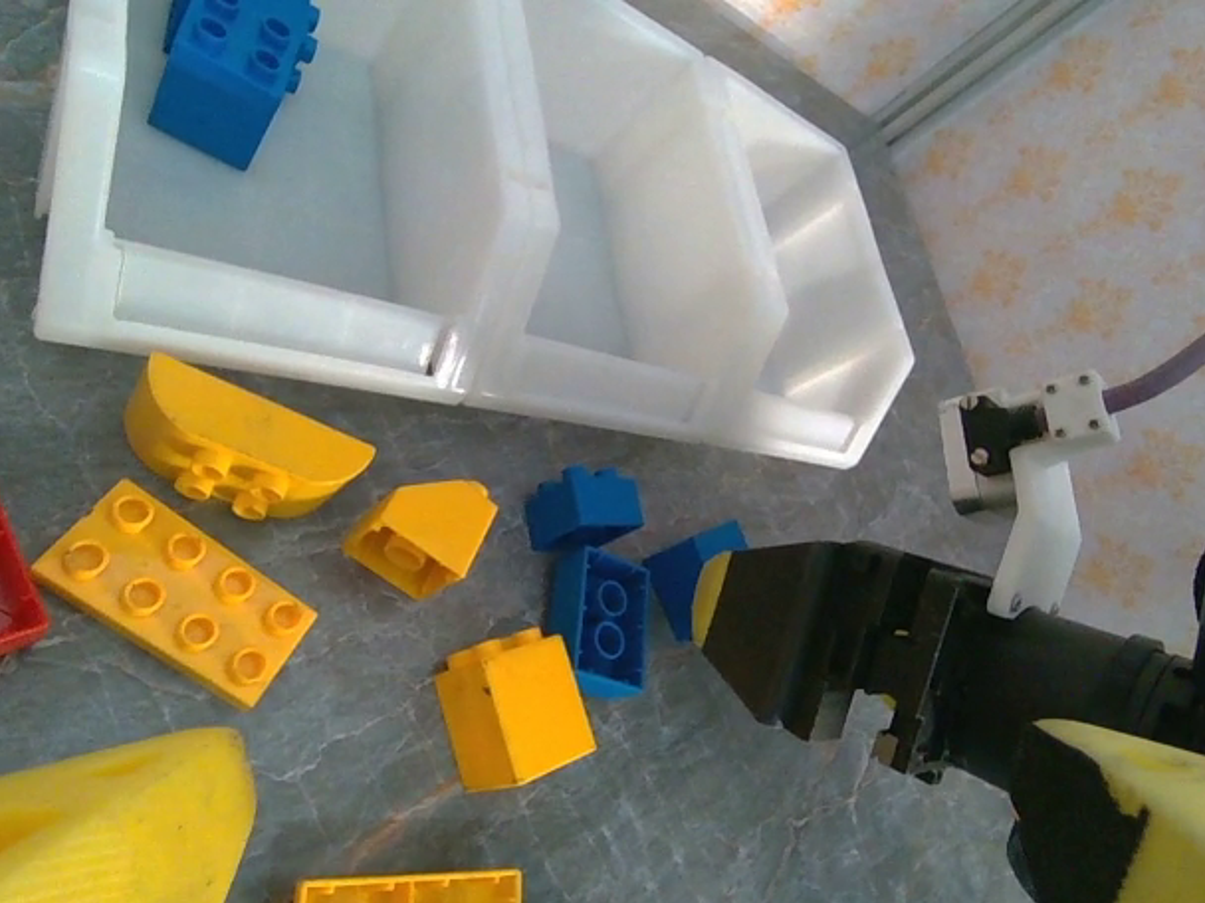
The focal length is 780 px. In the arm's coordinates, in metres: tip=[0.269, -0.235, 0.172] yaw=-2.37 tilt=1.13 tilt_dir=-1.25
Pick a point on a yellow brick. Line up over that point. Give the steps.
Yellow brick: at (135, 565)
Where the gripper would land: (213, 838)
Gap right in the image: about -0.036 m
Gap up in the image: about 0.063 m
Image right, in the arm's axes = (cos(yaw), sin(yaw)) = (cos(-2.37), sin(-2.37)) = (-0.717, -0.697)
Image up, in the arm's axes = (-sin(yaw), cos(yaw)) = (0.697, -0.717)
Move = gap right * image right + gap up * image up = -0.036 * (-0.717, -0.697) + 0.063 * (0.697, -0.717) = (0.070, -0.020) m
Target = tip + move = (0.269, -0.235) + (0.070, -0.020) = (0.339, -0.255) m
Length of the move = sqrt(0.070^2 + (-0.020)^2) = 0.073 m
Lined up before moving (within 0.02 m)? 0.073 >= 0.02, so no
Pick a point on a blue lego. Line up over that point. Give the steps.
Blue lego: at (597, 608)
Where the gripper would land: (213, 838)
Gap right in the image: about 0.107 m
Gap up in the image: about 0.080 m
Image right, in the arm's axes = (cos(yaw), sin(yaw)) = (cos(-2.37), sin(-2.37)) = (-0.717, -0.697)
Image up, in the arm's axes = (-sin(yaw), cos(yaw)) = (0.697, -0.717)
Move = gap right * image right + gap up * image up = 0.107 * (-0.717, -0.697) + 0.080 * (0.697, -0.717) = (-0.021, -0.132) m
Target = tip + move = (0.269, -0.235) + (-0.021, -0.132) = (0.248, -0.367) m
Length of the move = sqrt((-0.021)^2 + (-0.132)^2) = 0.134 m
Lined up before moving (within 0.02 m)? 0.134 >= 0.02, so no
